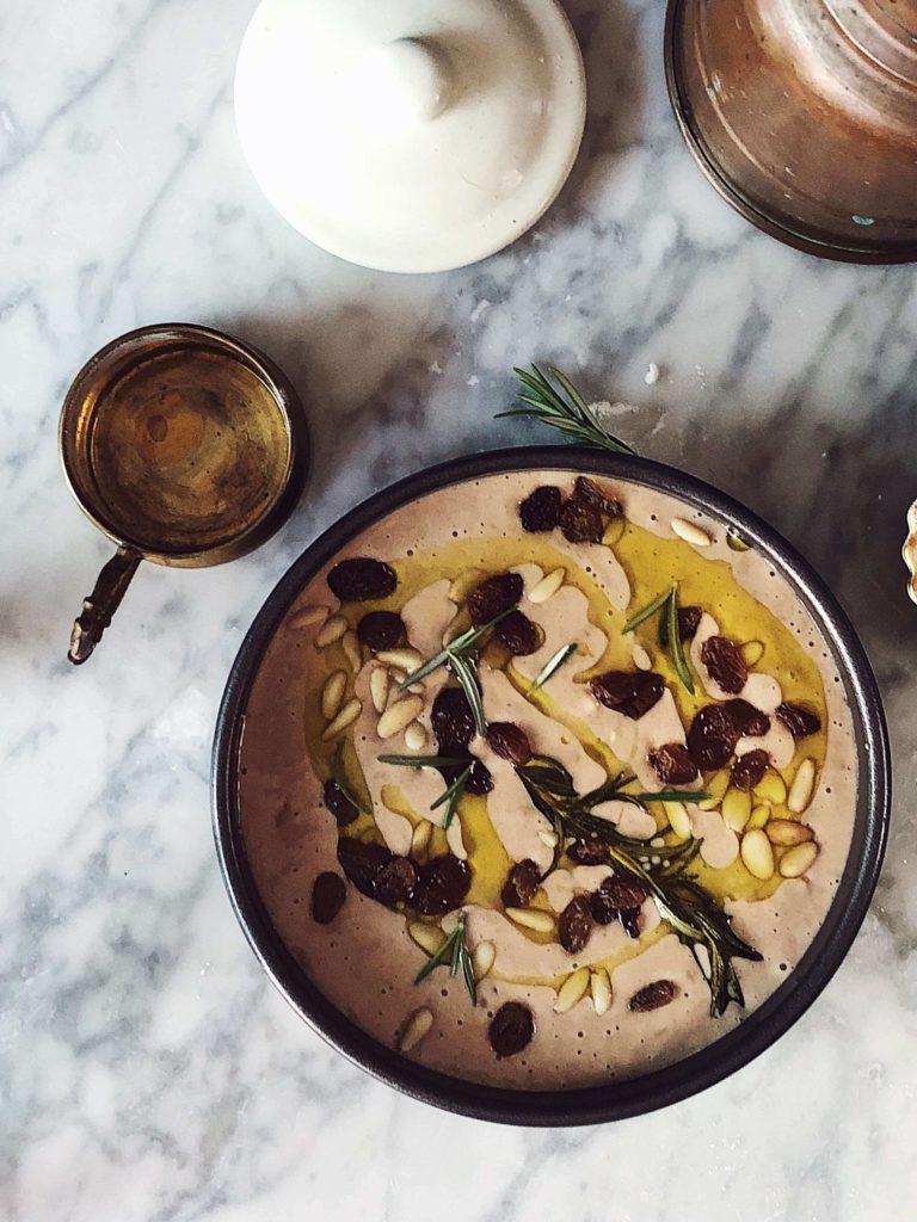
**Question:** need width of the raisin at (628, 691)
**Answer:** 1 centimeter

**Question:** Not the length, the width: how wide is the rosemary sprig at (658, 881)?
**Answer:** 3 centimeters

**Question:** Test: the brass measuring cup at (179, 456) width greater than 4.3 centimeters?
**Answer:** Yep

**Question:** what is distance between the brass cup handle at (102, 604) and the rosemary sprig at (658, 881)
**Answer:** 16 centimeters

